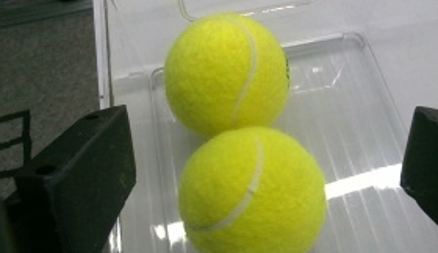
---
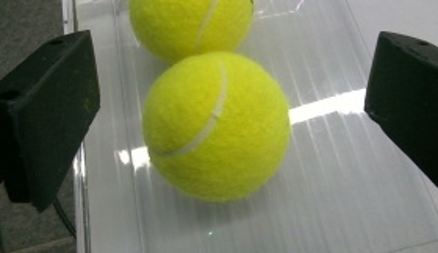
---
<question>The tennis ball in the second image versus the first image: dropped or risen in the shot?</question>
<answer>risen</answer>
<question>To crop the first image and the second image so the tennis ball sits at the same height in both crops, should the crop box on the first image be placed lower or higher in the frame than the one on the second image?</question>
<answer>lower</answer>
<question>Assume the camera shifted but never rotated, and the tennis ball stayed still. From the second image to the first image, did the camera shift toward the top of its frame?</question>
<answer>yes</answer>
